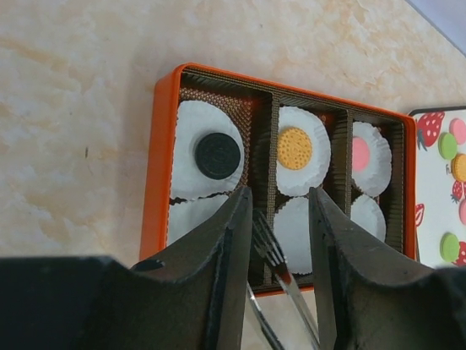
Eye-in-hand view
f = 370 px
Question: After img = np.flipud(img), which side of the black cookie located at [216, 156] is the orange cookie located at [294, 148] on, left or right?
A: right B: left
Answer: A: right

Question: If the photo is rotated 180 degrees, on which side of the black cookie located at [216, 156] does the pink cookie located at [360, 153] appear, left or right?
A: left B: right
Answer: A: left

